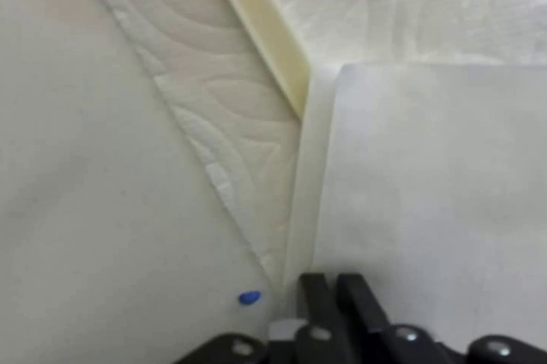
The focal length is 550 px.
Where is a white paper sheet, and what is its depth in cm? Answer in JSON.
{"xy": [516, 205], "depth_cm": 16.3}
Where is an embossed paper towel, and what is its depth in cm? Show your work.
Pixel: (178, 21)
Endpoints: (187, 137), (275, 86)
Apparent size = sqrt((275 - 187)^2 + (137 - 86)^2) = 102 px
True size: about 2.7 cm
Distance = focal length * true size / apparent size = 550 * 2.7 / 102 = 14.6 cm
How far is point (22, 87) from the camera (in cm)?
14.5
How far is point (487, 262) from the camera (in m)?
0.171
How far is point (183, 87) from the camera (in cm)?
14.6
